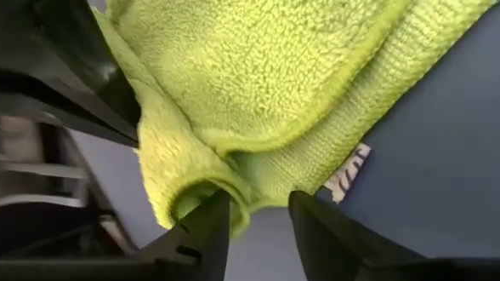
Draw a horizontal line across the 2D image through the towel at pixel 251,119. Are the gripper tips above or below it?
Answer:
The gripper tips appear below the towel at pixel 251,119 in the 2D image.
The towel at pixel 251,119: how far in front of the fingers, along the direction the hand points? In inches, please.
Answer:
The forward offset of the towel at pixel 251,119 from the gripper's fingertips along the tool axis is 1.2 in.
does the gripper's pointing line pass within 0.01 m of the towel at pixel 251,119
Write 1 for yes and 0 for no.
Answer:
0
